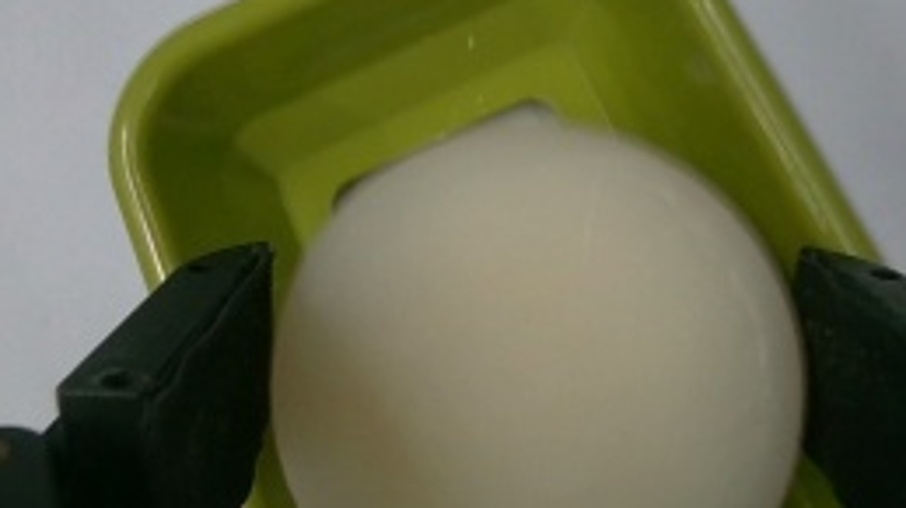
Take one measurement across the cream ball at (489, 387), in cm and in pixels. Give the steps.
Real span: about 5.3 cm
Endpoints: (274, 387), (802, 387)
Span in the image = 802 - 274 = 528 px
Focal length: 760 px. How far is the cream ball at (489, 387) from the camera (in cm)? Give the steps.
Distance = focal length * real span / span in the image = 760 * 5.3 / 528 = 7.6 cm
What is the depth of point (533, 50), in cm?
13.4
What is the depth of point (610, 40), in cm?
12.9
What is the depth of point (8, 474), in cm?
6.2
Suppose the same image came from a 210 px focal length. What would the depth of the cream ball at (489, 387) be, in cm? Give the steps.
Distance = focal length * real span / span in the image = 210 * 5.3 / 528 = 2.1 cm
